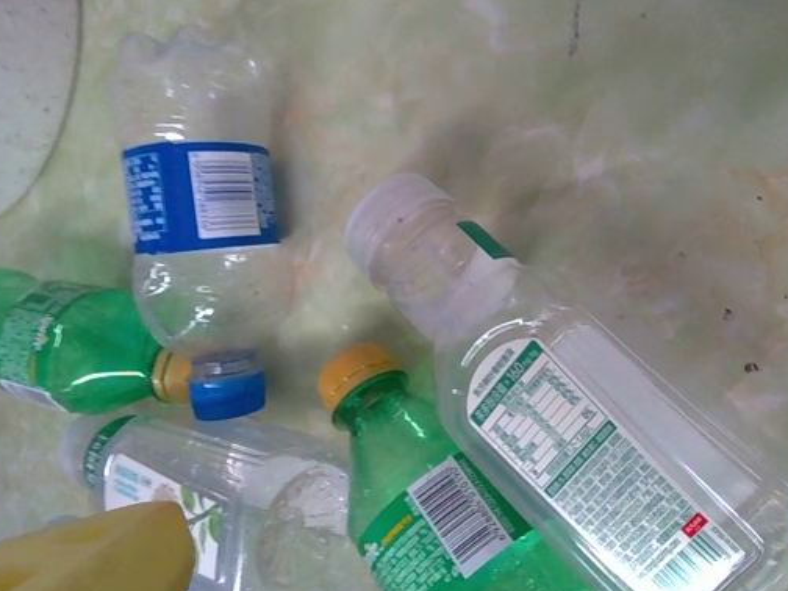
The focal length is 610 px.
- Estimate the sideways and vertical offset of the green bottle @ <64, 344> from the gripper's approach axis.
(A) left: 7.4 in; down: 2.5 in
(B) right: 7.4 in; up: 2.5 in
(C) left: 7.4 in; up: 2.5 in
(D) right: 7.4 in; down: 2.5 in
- (A) left: 7.4 in; down: 2.5 in
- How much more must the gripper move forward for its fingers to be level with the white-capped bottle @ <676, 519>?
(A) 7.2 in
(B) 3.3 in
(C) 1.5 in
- (C) 1.5 in
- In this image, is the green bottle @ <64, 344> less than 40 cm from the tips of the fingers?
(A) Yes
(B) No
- (A) Yes
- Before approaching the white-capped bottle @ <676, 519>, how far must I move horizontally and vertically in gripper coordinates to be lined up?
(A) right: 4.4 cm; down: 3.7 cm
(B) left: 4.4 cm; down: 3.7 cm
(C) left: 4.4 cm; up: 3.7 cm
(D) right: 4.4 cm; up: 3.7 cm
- (A) right: 4.4 cm; down: 3.7 cm
